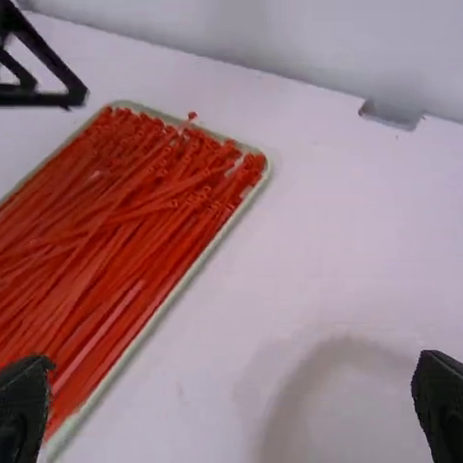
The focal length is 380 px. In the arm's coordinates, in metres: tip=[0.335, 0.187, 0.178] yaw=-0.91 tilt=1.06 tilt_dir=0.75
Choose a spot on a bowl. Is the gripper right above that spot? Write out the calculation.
Bowl: pixel (337, 395)
Where the gripper would land: (287, 451)
Gap right in the image ≈ 0.040 m
Gap up in the image ≈ 0.035 m
Image right, in the arm's axes = (cos(yaw), sin(yaw)) = (cos(-0.91), sin(-0.91)) = (0.614, -0.790)
Image up, in the arm's axes = (-sin(yaw), cos(yaw)) = (0.790, 0.614)
Move = gap right * image right + gap up * image up = 0.040 * (0.614, -0.790) + 0.035 * (0.790, 0.614) = (0.052, -0.010) m
New position = tip + move = (0.335, 0.187) + (0.052, -0.010) = (0.387, 0.177) m
Length of the move = sqrt(0.052^2 + (-0.010)^2) = 0.053 m
Lined up (within 0.02 m)? 0.053 >= 0.02, so no
